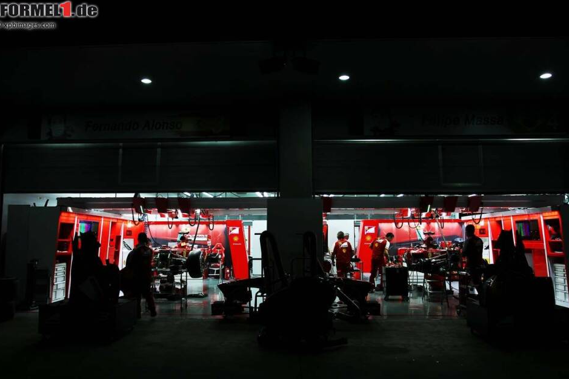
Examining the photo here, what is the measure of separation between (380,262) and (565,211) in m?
4.59

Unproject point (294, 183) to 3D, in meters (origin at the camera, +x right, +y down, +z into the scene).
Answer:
(0.21, -0.13, 7.65)

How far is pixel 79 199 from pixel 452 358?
8.81 metres

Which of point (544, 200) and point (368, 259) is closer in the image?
point (544, 200)

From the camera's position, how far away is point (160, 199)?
28.8ft

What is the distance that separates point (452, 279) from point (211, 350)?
24.3 feet

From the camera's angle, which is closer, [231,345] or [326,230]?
[231,345]

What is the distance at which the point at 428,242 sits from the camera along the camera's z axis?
10.8 m

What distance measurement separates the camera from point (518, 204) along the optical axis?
8724mm

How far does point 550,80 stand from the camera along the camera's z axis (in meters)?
6.98

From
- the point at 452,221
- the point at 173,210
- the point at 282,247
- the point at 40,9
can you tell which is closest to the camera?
the point at 40,9

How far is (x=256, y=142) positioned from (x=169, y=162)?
203 centimetres

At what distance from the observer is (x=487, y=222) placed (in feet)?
38.6

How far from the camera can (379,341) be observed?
555 centimetres

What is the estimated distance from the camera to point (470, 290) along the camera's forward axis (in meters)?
9.77

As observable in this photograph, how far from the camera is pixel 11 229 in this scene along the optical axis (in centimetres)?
832

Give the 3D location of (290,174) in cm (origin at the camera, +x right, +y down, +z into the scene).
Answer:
(12, -32, 767)

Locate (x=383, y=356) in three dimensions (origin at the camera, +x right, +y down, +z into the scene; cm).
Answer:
(130, 219, 487)

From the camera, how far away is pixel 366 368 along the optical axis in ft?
14.5

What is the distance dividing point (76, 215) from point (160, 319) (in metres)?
4.30

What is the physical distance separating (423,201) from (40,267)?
342 inches

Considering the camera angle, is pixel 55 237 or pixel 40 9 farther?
pixel 55 237

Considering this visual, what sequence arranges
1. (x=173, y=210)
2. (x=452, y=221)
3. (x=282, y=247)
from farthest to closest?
(x=452, y=221), (x=173, y=210), (x=282, y=247)
